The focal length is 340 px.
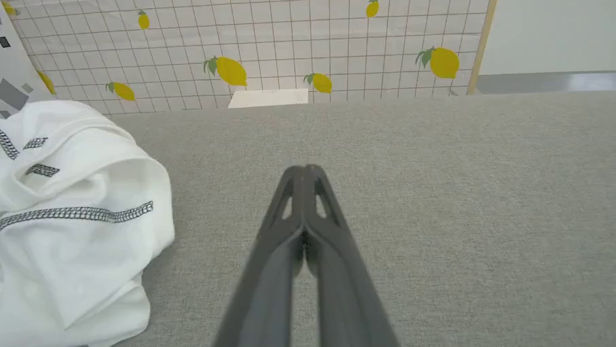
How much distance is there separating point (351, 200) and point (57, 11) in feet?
3.15

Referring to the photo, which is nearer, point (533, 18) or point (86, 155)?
point (86, 155)

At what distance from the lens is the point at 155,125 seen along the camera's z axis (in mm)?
417

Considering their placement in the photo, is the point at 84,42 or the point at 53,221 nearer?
the point at 53,221

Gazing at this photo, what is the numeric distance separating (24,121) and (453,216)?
1.083 feet

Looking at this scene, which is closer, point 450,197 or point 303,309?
point 303,309

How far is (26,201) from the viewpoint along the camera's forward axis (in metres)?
0.18

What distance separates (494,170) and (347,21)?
644 millimetres

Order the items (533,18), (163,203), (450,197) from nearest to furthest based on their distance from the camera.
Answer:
(163,203), (450,197), (533,18)

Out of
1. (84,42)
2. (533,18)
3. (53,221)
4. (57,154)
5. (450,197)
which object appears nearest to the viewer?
(53,221)

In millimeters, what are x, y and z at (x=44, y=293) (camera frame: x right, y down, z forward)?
(-142, 65, 172)

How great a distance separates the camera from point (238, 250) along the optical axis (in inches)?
10.04

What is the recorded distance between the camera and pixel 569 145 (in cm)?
33.4

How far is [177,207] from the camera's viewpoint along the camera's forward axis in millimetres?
294

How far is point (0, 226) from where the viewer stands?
171 millimetres

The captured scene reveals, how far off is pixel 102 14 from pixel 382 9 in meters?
0.71

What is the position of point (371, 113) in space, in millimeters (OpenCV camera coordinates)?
(77, -74, 410)

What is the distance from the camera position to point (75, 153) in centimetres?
20.6

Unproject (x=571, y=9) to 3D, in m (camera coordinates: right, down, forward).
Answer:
(0.778, -0.484, 0.962)

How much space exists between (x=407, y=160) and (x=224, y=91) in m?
0.75

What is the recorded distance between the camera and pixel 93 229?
189 mm

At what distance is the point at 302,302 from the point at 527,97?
1.318 ft

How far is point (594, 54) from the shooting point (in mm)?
1052
